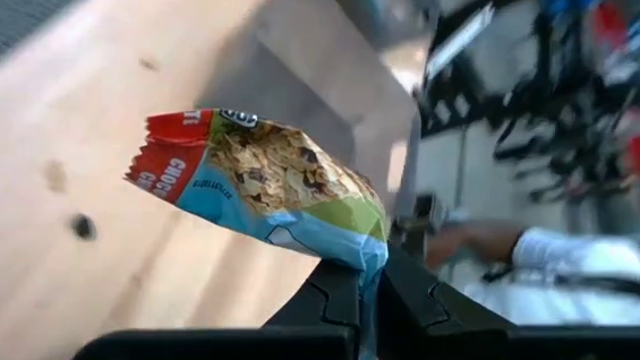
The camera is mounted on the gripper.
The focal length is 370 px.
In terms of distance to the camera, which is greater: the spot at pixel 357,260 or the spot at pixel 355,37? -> spot at pixel 355,37
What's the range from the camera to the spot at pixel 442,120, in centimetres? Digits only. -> 80.8
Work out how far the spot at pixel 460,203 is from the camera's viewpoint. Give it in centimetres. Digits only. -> 253.0
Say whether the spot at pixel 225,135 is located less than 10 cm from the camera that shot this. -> yes
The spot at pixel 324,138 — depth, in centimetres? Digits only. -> 38.3
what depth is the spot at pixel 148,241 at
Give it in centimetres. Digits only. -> 23.4
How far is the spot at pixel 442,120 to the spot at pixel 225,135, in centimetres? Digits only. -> 78.8
